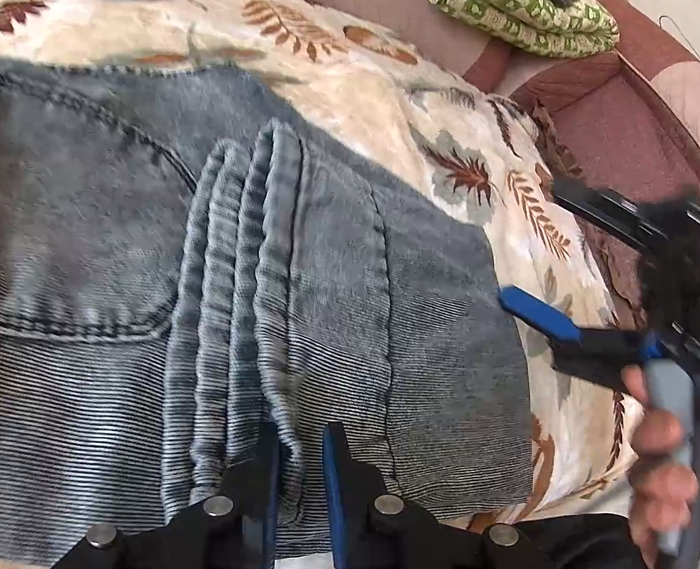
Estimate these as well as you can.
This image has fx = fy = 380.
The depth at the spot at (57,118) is 111 millimetres.
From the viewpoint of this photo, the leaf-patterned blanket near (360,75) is 306 millimetres away.
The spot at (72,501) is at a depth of 69 millimetres.
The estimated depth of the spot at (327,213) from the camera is 169 millimetres.
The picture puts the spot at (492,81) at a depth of 705 millimetres.
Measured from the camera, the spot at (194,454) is 96 millimetres away.
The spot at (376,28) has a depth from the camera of 540 millimetres.
